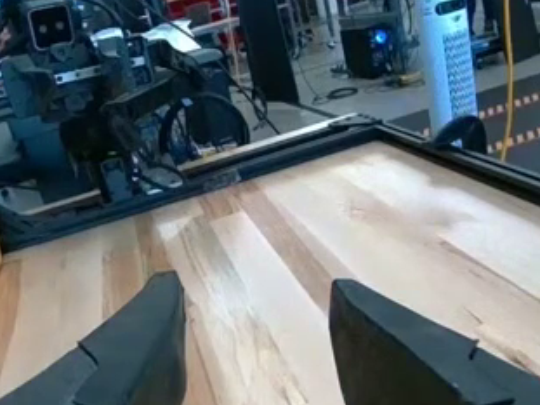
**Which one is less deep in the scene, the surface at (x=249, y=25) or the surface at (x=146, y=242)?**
the surface at (x=146, y=242)

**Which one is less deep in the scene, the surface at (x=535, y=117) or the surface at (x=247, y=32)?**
the surface at (x=535, y=117)

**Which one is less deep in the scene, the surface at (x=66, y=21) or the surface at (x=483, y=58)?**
the surface at (x=66, y=21)

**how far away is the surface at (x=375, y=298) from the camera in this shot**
0.10 m

